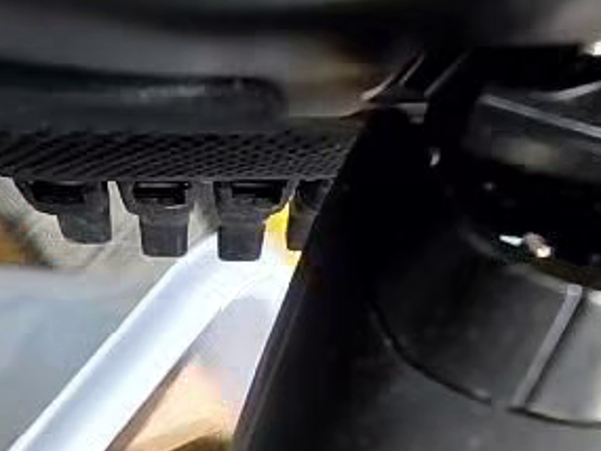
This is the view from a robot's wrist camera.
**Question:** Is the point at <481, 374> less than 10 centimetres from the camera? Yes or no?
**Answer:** Yes

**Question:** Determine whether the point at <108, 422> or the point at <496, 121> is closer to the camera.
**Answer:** The point at <496, 121>

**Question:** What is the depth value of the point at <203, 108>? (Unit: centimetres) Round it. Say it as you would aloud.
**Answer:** Seven centimetres

